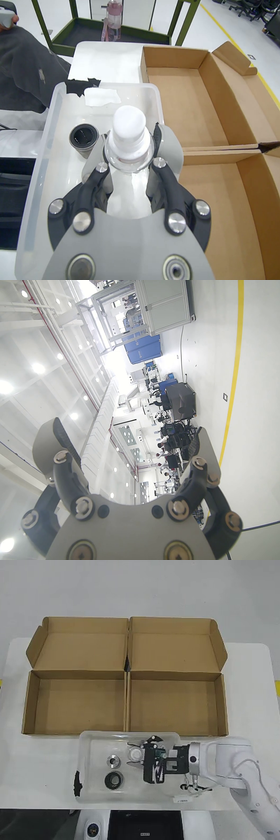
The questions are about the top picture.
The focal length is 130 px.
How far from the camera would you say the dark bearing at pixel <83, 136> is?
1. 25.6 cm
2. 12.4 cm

1.

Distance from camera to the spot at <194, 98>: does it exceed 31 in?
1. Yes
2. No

2.

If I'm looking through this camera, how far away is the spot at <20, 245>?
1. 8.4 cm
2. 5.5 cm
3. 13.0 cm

3.

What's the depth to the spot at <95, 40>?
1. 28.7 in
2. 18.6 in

1.

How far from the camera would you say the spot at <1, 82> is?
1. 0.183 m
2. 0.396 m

2.

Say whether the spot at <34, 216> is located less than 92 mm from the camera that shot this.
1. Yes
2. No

2.

